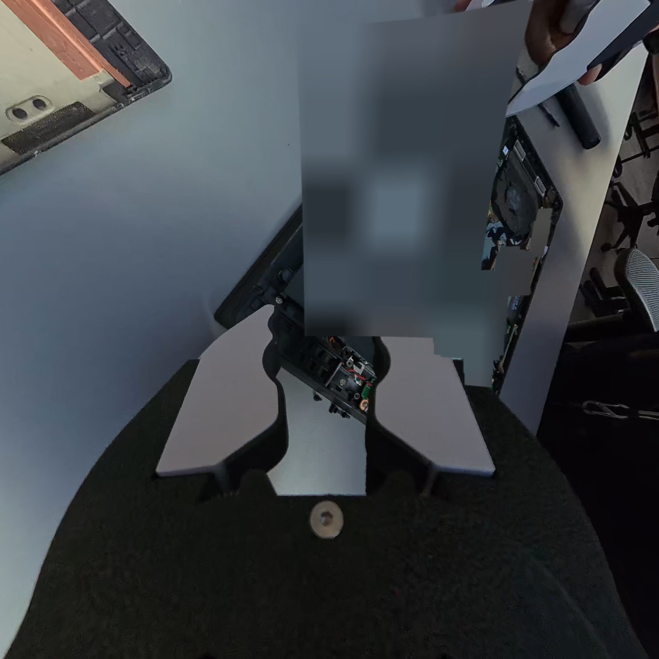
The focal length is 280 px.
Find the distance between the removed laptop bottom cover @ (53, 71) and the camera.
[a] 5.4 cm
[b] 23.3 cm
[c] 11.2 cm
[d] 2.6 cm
c
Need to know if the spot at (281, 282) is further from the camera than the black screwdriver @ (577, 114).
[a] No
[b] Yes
a
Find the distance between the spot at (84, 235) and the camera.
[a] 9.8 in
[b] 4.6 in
b
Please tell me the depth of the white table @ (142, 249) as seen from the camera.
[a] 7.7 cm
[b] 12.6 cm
b
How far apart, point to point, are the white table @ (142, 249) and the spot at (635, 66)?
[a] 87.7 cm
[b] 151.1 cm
a
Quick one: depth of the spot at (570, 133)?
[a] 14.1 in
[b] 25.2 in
a
